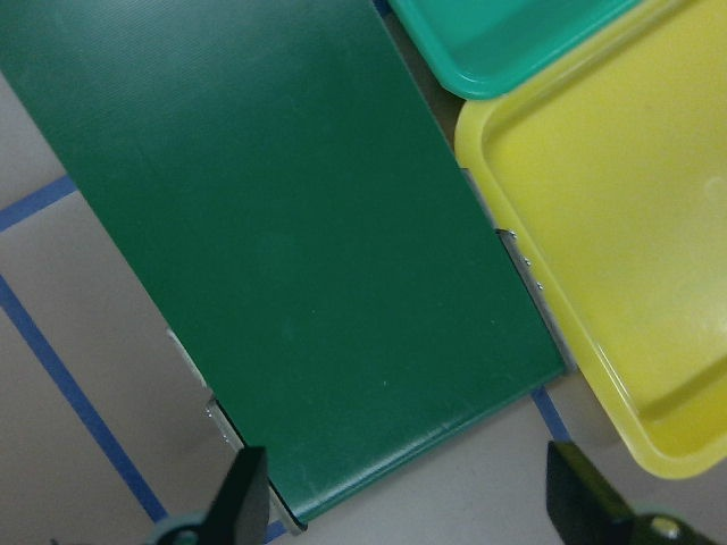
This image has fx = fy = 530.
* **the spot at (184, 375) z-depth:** 30.9 cm
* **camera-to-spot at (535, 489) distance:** 34.1 cm
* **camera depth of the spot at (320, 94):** 22.9 cm
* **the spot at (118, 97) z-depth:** 22.1 cm
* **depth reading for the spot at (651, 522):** 10.4 cm
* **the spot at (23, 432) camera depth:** 30.4 cm
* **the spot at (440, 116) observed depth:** 29.5 cm
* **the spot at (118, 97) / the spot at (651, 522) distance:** 23.4 cm
